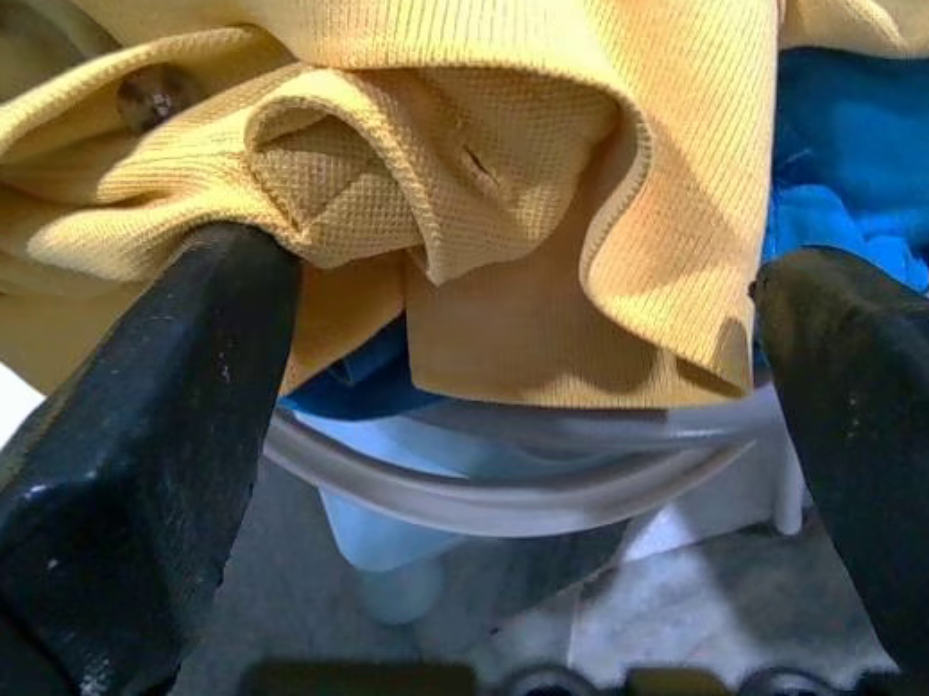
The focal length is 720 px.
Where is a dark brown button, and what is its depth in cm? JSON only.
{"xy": [156, 92], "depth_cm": 10.0}
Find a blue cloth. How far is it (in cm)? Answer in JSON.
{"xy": [895, 151], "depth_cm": 13.9}
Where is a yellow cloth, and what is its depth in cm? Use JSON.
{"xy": [482, 59], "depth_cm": 8.3}
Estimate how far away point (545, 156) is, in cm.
10.1
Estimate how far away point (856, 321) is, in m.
0.078
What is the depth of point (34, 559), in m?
0.055
